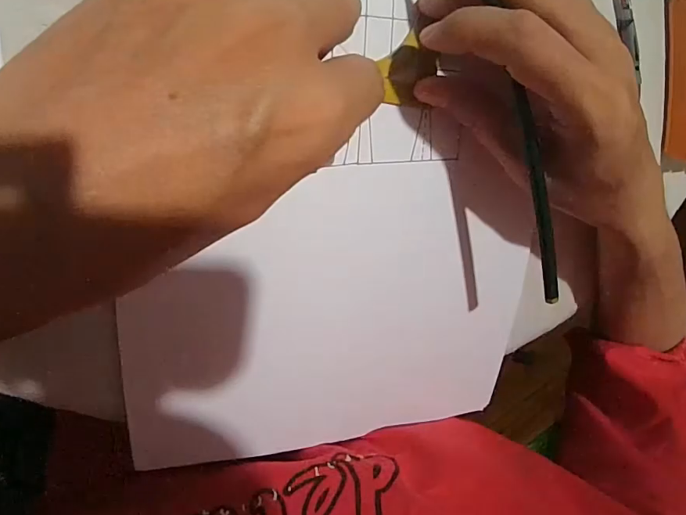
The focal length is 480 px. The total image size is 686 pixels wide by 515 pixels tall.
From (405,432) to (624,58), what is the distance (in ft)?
0.751

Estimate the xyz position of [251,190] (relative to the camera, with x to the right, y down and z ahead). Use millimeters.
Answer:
(-21, -15, 108)

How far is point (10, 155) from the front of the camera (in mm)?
79

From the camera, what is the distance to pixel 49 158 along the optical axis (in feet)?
0.271

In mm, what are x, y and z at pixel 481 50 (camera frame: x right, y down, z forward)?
(52, -70, 155)

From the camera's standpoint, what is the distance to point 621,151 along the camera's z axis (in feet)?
0.544

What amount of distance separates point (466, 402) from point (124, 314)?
21.8 centimetres

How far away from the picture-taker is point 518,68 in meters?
0.151

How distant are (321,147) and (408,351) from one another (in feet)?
0.564

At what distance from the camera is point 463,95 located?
19.7 centimetres

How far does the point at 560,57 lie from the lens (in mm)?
144

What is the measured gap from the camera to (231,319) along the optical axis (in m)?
0.211

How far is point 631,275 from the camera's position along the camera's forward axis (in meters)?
0.255

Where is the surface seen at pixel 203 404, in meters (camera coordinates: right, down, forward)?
(-0.065, 0.074, 0.222)

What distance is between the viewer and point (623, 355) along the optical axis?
30.8 centimetres

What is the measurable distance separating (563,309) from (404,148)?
18.4 cm

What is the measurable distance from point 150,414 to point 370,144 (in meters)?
0.163
